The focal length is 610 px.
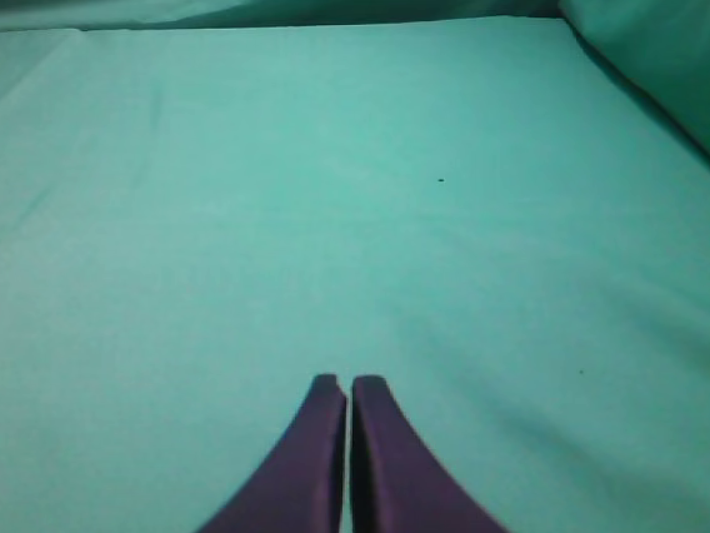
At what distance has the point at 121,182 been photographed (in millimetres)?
425

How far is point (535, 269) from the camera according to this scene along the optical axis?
0.345 metres

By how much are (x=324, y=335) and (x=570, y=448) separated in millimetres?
123

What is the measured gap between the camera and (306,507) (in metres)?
0.072

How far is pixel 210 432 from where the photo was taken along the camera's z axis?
27.1 cm

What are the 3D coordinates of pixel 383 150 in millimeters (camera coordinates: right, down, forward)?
(21, -85, 445)

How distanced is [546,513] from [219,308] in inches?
7.25

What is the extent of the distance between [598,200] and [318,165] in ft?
0.614

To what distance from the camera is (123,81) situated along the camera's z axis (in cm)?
54.7

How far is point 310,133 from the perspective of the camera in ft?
1.533

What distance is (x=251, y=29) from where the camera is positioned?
628 mm

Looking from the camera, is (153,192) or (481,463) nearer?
(481,463)

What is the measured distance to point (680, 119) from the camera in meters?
0.437

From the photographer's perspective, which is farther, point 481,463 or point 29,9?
point 29,9

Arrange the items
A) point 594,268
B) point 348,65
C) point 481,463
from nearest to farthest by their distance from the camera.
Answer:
point 481,463, point 594,268, point 348,65

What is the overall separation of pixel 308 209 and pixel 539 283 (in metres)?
0.149

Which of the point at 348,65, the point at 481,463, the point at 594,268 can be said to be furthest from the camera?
the point at 348,65

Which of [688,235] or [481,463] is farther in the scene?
[688,235]

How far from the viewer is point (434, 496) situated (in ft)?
0.243

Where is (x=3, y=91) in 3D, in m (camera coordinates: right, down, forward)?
(-0.314, -0.156, 0.542)

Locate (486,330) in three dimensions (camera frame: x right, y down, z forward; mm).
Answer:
(67, 32, 313)

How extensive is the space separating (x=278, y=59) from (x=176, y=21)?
0.535 feet

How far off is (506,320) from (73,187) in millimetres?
302
